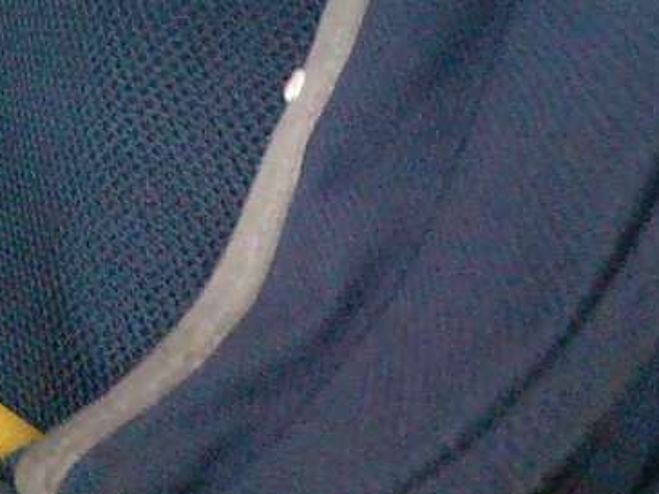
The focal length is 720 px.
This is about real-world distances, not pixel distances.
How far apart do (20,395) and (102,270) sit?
23 mm

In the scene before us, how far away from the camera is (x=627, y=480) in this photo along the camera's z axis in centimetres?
7.6

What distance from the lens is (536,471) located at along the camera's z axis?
0.07 metres

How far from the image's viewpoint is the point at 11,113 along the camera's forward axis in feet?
0.36

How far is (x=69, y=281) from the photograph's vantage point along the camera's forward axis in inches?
4.02

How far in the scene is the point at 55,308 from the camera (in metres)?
0.10

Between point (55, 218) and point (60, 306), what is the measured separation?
1.3 cm

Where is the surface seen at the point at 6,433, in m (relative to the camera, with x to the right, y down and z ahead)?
(-0.041, 0.024, 0.089)

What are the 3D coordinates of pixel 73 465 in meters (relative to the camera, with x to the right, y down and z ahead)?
(-0.029, 0.025, 0.081)

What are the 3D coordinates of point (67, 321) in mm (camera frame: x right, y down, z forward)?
(-37, 11, 101)

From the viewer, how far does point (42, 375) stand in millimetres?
102

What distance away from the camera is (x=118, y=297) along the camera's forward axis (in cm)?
9.8

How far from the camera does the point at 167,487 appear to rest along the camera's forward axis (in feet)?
0.25

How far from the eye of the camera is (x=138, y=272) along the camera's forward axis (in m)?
0.10
